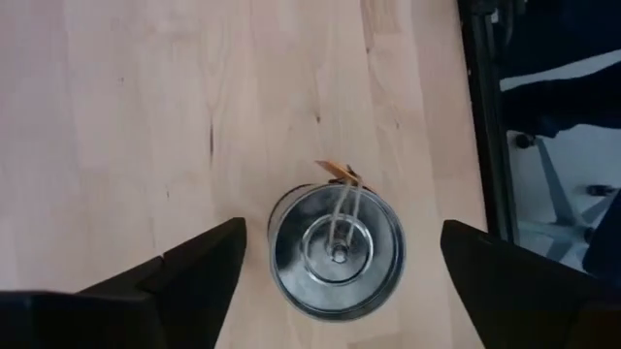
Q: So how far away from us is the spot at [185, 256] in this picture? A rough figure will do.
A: approx. 3 in
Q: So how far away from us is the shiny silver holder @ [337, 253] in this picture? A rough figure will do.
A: approx. 7 in
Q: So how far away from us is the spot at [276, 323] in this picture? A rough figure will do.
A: approx. 10 in
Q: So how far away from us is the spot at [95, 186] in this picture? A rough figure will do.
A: approx. 9 in
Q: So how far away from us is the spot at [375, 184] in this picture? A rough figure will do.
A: approx. 11 in
